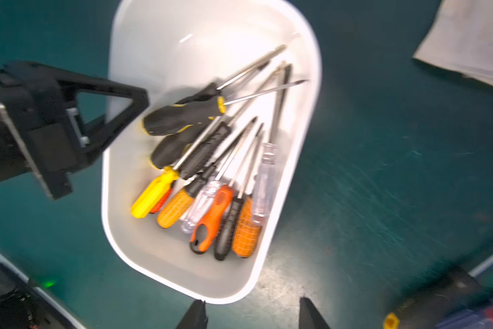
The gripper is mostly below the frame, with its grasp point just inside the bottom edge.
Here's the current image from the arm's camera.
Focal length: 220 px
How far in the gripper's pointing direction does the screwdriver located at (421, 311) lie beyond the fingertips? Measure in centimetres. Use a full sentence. Projected onto the approach axis, the distance from the fingertips to the screwdriver located at (421, 311) comes to 7.6 centimeters.
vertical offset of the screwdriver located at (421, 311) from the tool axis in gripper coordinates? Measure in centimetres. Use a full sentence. The up/down offset of the screwdriver located at (421, 311) from the tool axis, in the tool frame, is 9.1 centimeters down.
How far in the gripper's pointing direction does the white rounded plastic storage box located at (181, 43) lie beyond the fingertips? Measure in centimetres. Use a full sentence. Projected onto the approach axis, the distance from the fingertips to the white rounded plastic storage box located at (181, 43) comes to 19.3 centimeters.
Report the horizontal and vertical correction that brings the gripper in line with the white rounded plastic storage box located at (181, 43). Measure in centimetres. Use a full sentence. To center the white rounded plastic storage box located at (181, 43) on the tool axis, the gripper moves 6.9 centimeters to the left and 11.3 centimeters up.
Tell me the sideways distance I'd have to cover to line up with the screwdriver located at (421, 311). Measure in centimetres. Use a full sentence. Taken left-right from the claw, the screwdriver located at (421, 311) is located 15.3 centimeters to the right.
